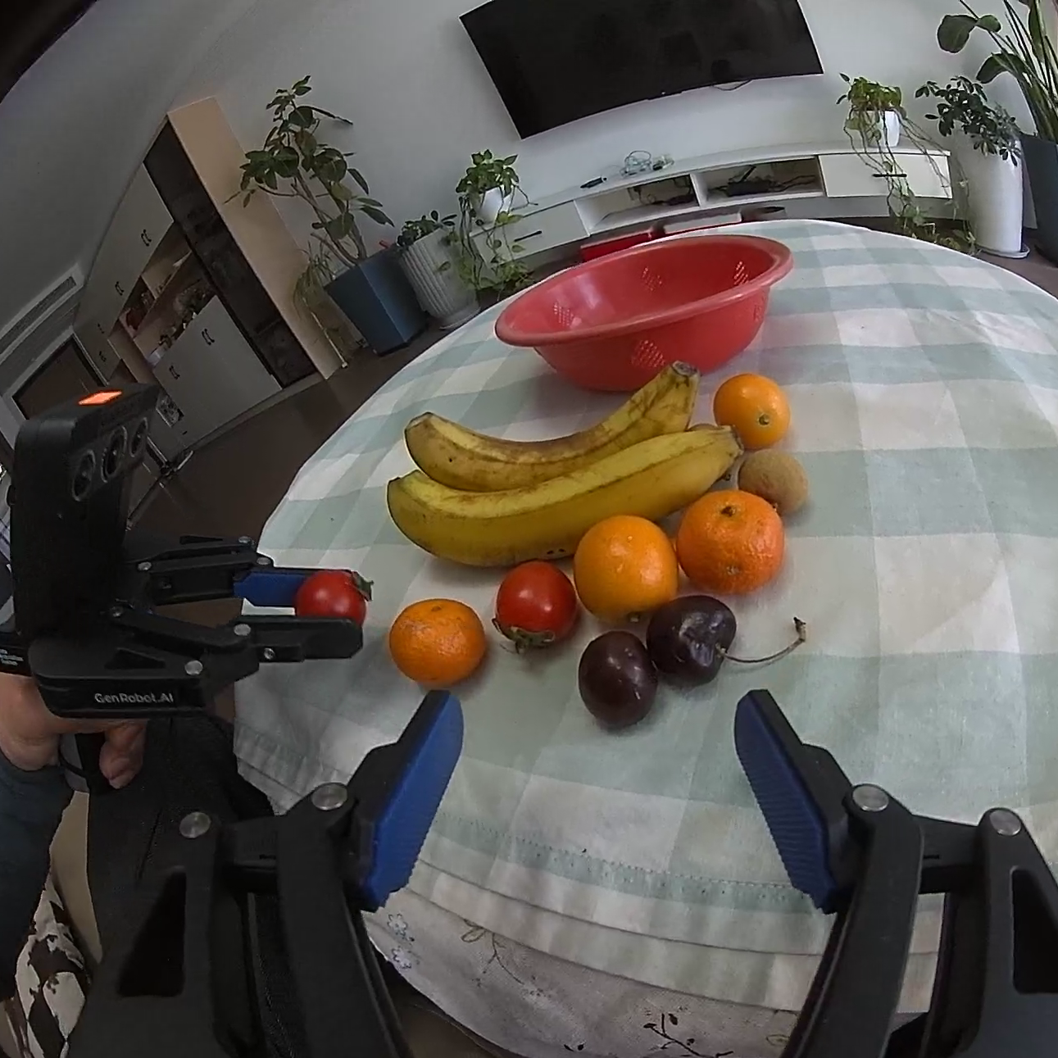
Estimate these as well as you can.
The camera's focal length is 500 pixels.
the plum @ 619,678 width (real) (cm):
2.5
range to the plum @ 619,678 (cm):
14.9
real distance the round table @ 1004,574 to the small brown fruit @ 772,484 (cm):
9.9
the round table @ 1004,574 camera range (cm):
13.9
